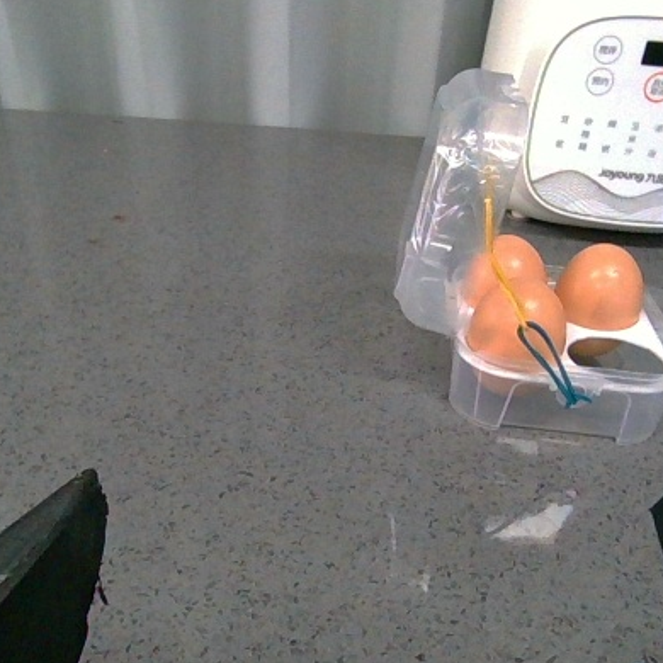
(1) Seen from the camera, does the white kitchen appliance at (645,80) have to move closer or farther to get over to the box at (575,412)?
Solution: closer
(2) which direction does the white kitchen appliance at (645,80) need to go to line up with the gripper, right or left as seen in the picture?
Solution: left
(3) Would the box at (575,412) be described as being to the right of the gripper? (yes/no)
Solution: Yes
(4) Which way in the image, up or down, should the robot move the box at (575,412) to put it at the white kitchen appliance at (645,80)?
Solution: up
